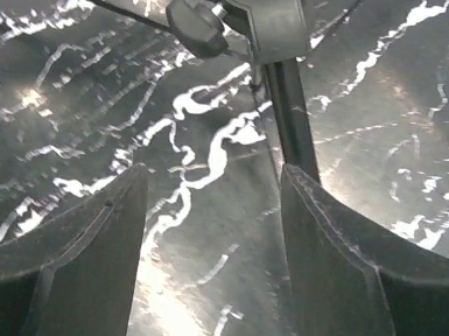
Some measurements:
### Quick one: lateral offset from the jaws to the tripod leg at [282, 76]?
right: 0.026 metres

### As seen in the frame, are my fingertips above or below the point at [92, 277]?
above

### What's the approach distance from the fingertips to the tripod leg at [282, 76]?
0.042 metres

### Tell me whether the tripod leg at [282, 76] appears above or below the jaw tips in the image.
above

